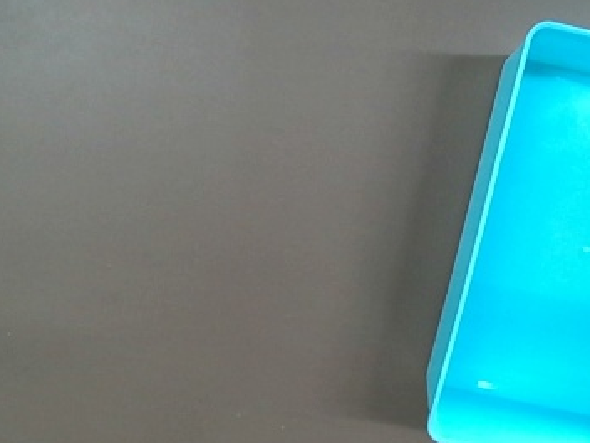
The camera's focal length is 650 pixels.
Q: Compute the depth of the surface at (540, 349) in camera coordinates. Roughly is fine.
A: 57 cm
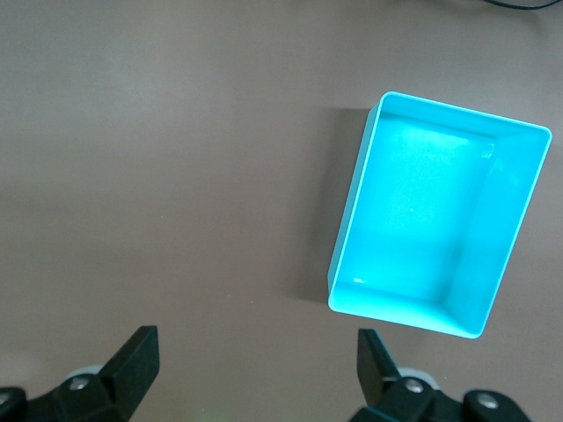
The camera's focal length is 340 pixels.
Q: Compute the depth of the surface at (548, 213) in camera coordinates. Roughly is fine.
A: 58 cm
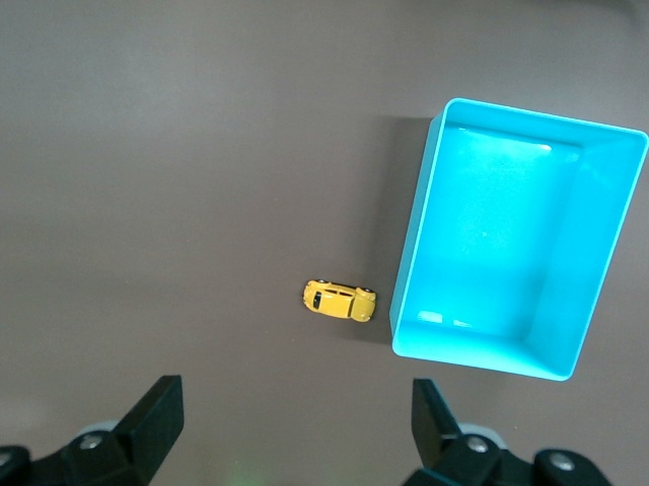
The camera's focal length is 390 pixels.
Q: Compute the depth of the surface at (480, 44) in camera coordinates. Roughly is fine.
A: 52 cm
